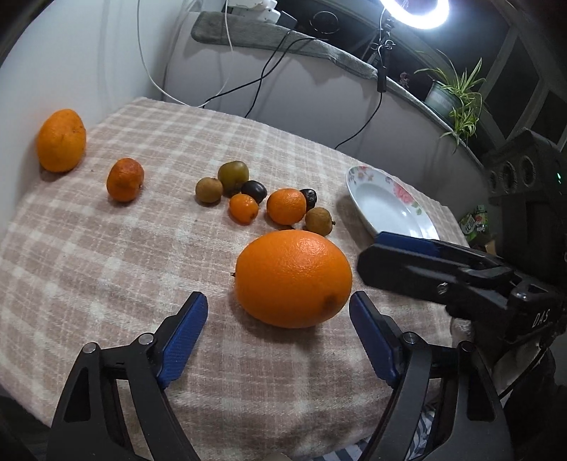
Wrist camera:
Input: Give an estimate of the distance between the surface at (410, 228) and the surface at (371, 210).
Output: Approximately 0.077 metres
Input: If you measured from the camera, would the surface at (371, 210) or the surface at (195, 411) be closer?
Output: The surface at (195, 411)
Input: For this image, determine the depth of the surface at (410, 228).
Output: Approximately 0.296 metres
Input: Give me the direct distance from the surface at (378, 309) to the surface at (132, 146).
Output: Approximately 0.329 metres
